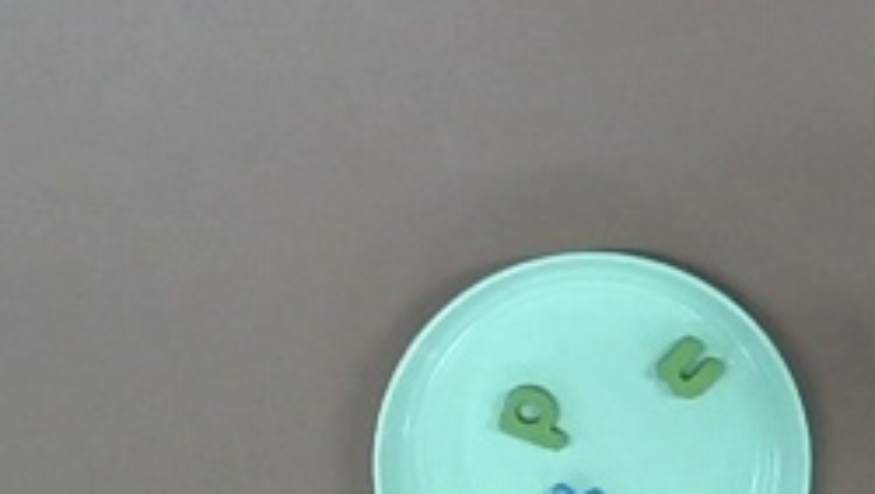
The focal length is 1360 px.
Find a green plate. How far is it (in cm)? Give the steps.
Pixel: (596, 425)
Edge pixels: (376, 462), (810, 462)
Apparent size = 810 − 376 = 434 px
Real size ≈ 19.9 cm
Distance = focal length × real size ÷ apparent size = 1360 × 19.9 ÷ 434 = 62.4 cm
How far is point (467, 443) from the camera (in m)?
0.640
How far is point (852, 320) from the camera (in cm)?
63.7
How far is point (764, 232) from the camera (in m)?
0.633
